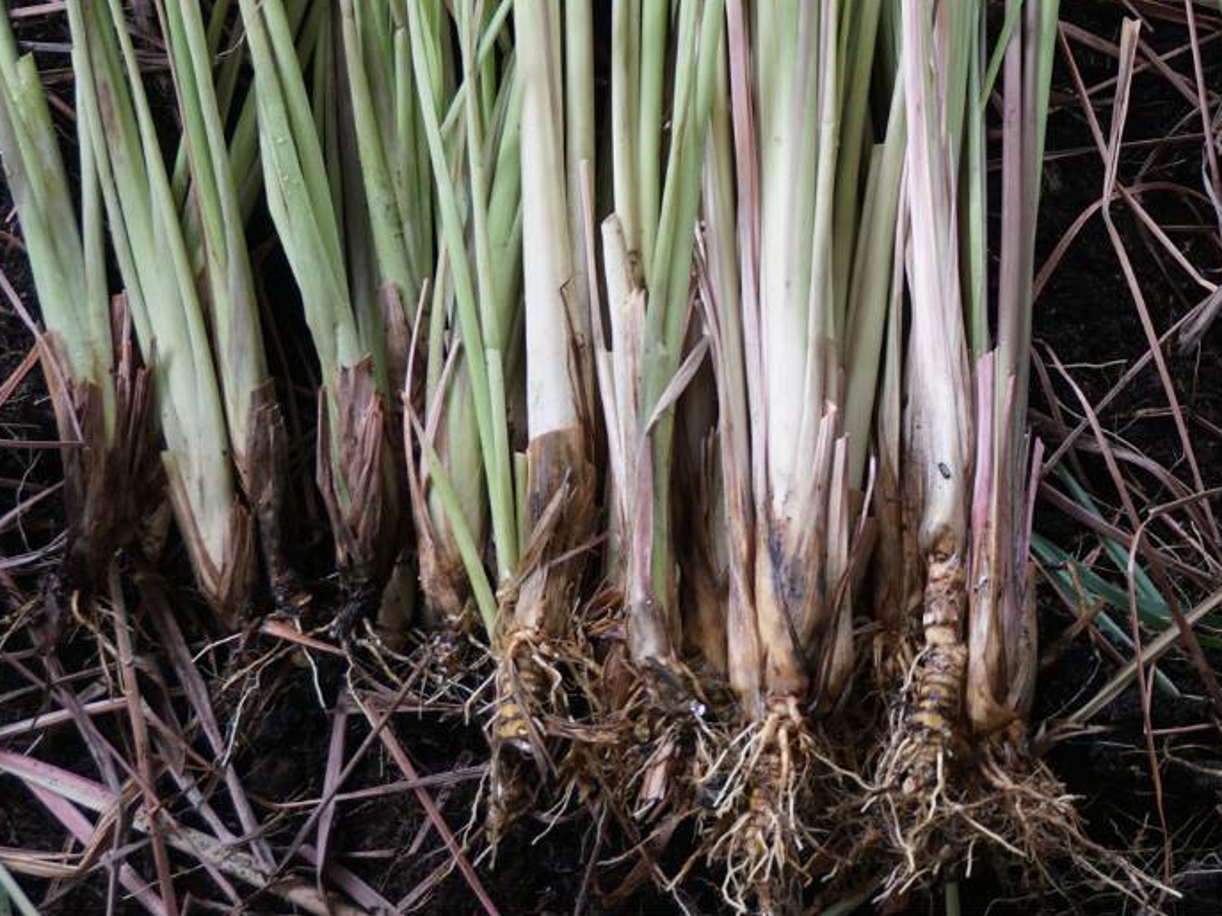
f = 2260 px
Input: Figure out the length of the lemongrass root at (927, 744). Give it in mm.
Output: 92
